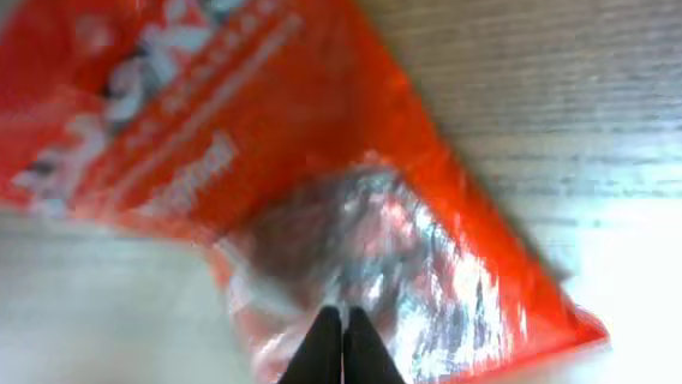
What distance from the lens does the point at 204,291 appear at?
0.155 metres

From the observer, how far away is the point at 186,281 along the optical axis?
155 millimetres

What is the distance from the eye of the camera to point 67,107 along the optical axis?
12.5 cm

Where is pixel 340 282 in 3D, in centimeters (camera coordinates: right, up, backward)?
(0.0, -3.0, -12.8)

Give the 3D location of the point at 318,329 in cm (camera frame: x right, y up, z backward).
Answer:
(-0.4, -2.8, -7.9)

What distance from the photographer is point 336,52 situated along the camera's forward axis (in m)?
0.100

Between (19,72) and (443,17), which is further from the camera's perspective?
(19,72)

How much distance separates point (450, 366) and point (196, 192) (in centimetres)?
10.2

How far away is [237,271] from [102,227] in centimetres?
5.8

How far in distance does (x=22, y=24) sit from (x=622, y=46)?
166 millimetres

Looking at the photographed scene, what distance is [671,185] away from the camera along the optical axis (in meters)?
0.098

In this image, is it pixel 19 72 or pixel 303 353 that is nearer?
pixel 303 353

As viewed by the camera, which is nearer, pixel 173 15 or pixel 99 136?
pixel 173 15

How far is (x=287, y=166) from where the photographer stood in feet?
0.385

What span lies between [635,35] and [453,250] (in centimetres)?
6.9

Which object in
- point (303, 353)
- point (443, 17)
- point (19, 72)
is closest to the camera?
point (303, 353)

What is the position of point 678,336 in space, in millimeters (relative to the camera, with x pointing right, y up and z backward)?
(102, -44, -117)

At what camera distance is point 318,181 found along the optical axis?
11.7cm

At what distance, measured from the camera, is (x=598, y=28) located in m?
0.087

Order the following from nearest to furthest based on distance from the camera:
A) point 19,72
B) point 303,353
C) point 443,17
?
point 303,353 < point 443,17 < point 19,72

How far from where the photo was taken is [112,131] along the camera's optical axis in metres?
0.126

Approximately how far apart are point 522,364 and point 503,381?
1.8 centimetres

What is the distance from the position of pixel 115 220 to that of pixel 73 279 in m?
0.052
